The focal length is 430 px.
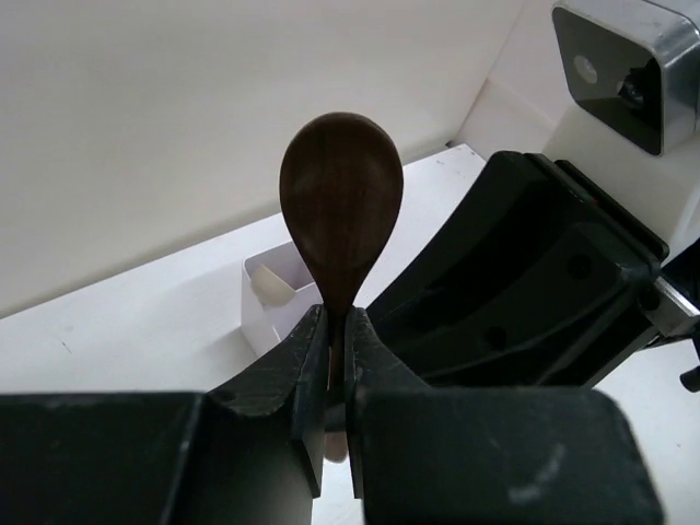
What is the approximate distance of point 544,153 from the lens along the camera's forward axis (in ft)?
0.536

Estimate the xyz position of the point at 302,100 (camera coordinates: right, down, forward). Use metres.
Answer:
(-0.064, -0.212, 0.538)

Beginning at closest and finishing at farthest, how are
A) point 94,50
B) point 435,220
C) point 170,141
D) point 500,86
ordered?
point 94,50
point 170,141
point 435,220
point 500,86

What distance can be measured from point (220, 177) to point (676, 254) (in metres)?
0.506

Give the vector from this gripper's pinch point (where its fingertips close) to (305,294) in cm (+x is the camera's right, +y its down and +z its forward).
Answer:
(-4.6, 1.2, 32.1)

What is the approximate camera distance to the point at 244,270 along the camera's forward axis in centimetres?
43.2

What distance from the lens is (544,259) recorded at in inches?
5.13

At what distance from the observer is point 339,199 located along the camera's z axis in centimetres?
11.5

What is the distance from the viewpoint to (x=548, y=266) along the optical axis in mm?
129

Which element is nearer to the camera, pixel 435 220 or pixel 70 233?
pixel 70 233

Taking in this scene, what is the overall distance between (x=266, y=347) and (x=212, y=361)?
78 millimetres

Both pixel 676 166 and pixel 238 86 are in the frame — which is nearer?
pixel 676 166

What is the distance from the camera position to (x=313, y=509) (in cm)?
8.9

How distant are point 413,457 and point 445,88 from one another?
81.3 cm

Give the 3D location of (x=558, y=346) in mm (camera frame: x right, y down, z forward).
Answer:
(66, 25, 136)

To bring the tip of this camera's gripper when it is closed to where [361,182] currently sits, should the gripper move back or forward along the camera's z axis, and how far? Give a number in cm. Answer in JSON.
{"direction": "back", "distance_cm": 3.8}

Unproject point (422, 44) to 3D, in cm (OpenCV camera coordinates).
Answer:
(10.1, -32.5, 61.5)

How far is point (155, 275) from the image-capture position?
548mm

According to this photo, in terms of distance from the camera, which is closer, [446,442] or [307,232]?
[446,442]

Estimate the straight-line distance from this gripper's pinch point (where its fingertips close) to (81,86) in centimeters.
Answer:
34.1

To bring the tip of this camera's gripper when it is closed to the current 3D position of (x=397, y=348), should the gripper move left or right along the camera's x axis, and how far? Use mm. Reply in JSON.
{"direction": "right", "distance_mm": 22}

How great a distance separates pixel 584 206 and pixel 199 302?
49.1 centimetres

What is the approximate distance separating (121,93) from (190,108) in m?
0.072

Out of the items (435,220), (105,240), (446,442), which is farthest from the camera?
(435,220)

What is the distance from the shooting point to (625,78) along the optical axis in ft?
0.381

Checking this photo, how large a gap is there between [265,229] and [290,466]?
597 millimetres

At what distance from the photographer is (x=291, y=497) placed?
0.070 meters
